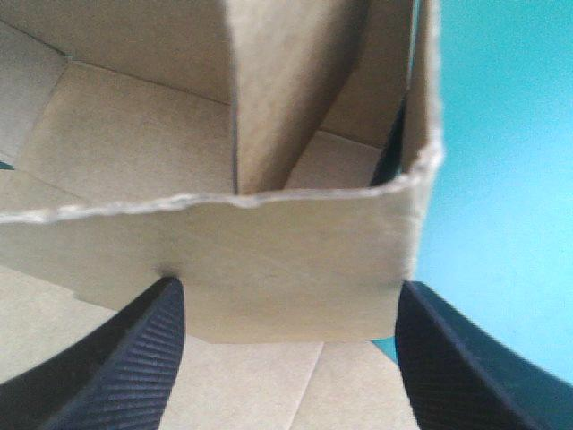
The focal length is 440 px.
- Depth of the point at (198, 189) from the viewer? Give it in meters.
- 0.280 m or so.
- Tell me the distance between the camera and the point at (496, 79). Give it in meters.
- About 0.273 m.
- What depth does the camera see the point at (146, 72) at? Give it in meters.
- 0.298 m or so.
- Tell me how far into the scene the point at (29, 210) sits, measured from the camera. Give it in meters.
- That's 0.302 m.
